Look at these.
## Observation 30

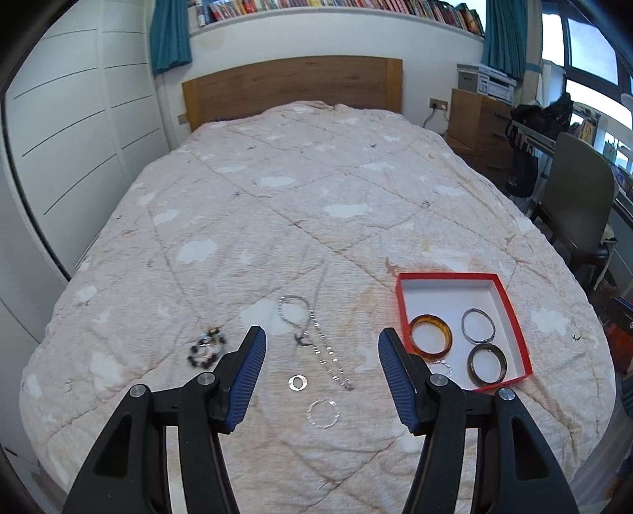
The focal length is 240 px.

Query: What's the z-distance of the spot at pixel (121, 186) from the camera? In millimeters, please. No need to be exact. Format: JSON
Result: {"result_mm": 993}
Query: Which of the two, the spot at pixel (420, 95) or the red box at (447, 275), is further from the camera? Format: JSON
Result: {"result": "spot at pixel (420, 95)"}
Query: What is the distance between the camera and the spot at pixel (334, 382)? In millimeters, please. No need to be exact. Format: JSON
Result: {"result_mm": 298}
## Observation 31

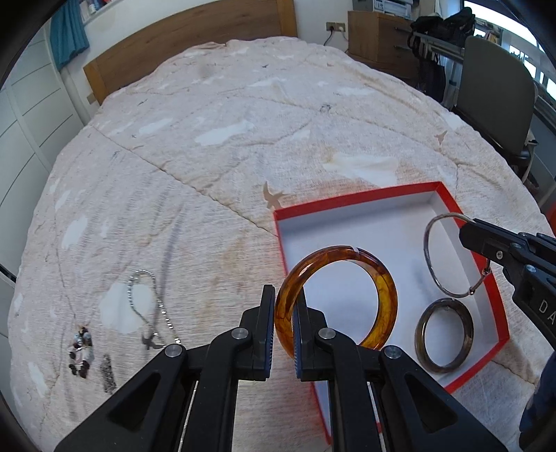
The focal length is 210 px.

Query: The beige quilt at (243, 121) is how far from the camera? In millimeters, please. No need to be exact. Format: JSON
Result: {"result_mm": 379}
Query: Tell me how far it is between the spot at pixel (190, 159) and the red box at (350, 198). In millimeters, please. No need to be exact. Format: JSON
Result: {"result_mm": 274}
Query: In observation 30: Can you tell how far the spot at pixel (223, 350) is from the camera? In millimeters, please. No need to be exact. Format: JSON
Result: {"result_mm": 331}
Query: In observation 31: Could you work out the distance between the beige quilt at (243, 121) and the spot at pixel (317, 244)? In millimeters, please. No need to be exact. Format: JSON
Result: {"result_mm": 311}
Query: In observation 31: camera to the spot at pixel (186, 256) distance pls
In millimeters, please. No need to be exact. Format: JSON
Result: {"result_mm": 219}
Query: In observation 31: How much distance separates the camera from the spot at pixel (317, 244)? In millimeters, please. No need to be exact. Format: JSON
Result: {"result_mm": 215}
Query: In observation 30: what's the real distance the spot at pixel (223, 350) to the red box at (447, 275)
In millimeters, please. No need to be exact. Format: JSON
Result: {"result_mm": 383}
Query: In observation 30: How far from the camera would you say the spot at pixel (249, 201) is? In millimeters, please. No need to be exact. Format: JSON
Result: {"result_mm": 630}
